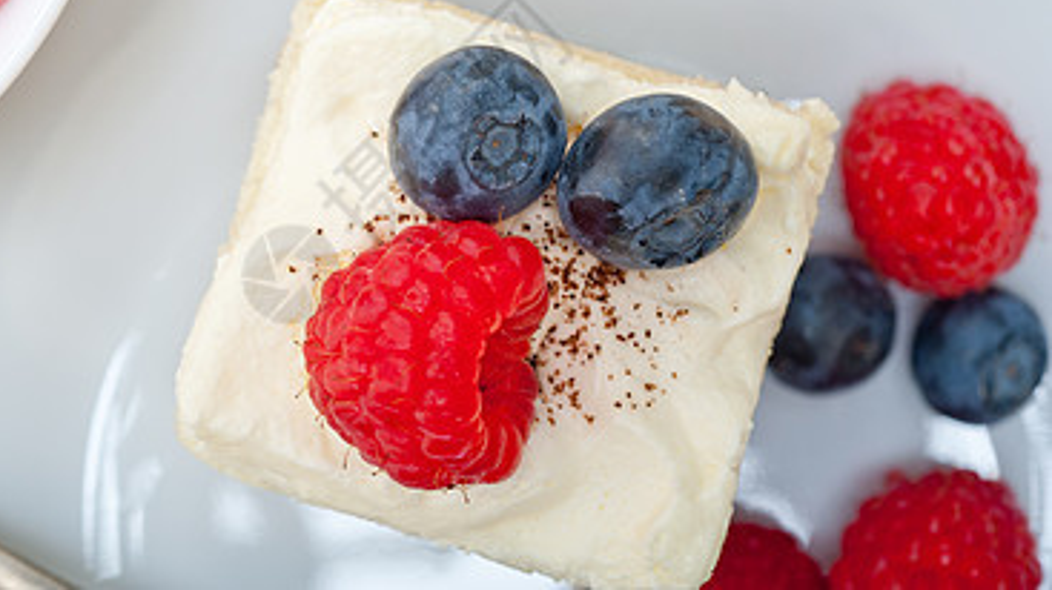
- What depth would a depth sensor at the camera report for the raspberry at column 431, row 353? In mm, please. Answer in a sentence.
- Its depth is about 175 mm.
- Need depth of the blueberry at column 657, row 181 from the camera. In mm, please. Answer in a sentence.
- The blueberry at column 657, row 181 sits about 181 mm away.
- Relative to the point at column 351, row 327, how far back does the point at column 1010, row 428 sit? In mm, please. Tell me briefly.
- 39 mm, approximately.
